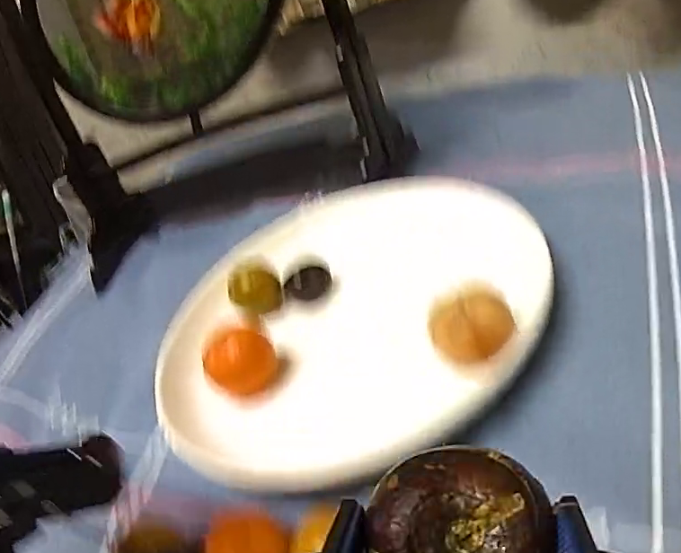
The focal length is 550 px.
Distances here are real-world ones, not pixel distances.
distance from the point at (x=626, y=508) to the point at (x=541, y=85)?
around 46.9 cm
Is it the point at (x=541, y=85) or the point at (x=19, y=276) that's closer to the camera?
the point at (x=541, y=85)
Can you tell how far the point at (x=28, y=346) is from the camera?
around 54.8 cm
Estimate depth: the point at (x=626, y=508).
around 18.7 cm
